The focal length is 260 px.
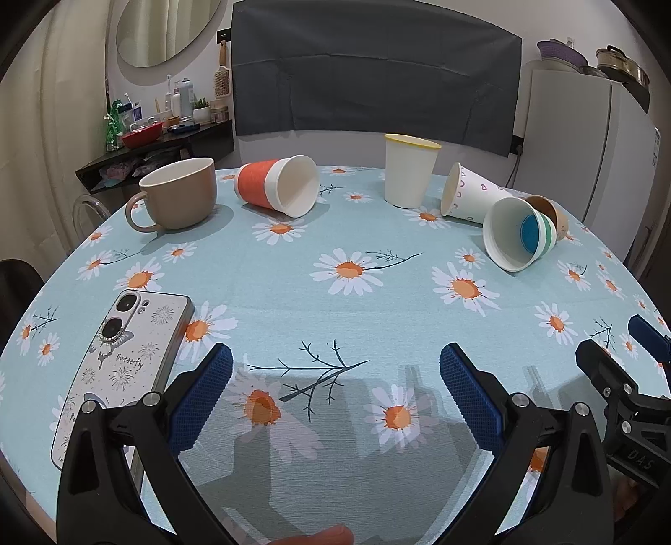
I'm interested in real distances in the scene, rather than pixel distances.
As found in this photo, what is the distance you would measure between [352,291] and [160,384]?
153mm

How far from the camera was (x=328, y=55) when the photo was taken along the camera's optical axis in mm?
679

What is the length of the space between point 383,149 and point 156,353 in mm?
993

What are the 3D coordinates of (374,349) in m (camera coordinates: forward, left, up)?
(0.158, -0.026, -0.049)

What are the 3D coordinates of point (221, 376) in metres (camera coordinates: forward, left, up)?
(0.096, 0.048, -0.044)

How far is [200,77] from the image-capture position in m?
0.697

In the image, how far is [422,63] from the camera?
0.675 m

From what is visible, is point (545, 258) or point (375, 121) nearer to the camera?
point (545, 258)

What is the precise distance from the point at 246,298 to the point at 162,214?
0.161m

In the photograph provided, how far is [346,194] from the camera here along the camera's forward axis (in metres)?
0.355

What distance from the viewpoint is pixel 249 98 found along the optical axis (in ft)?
2.571

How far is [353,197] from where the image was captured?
34.7 centimetres

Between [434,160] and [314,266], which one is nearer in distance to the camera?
[314,266]

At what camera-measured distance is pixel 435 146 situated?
0.276 m

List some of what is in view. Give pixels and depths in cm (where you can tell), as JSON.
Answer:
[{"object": "dark shelf", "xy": [167, 142], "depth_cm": 60.9}, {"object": "yellow-rimmed white cup", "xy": [409, 172], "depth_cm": 29.2}, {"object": "green-banded cup", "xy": [518, 234], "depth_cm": 26.8}, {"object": "phone", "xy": [119, 369]}, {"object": "brown paper cup", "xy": [551, 211], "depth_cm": 23.6}, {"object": "heart-print cup", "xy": [471, 196], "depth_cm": 27.1}]

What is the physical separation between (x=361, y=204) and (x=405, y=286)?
159 mm

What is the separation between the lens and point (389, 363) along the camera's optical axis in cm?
15.0

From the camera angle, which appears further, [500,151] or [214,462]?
[500,151]
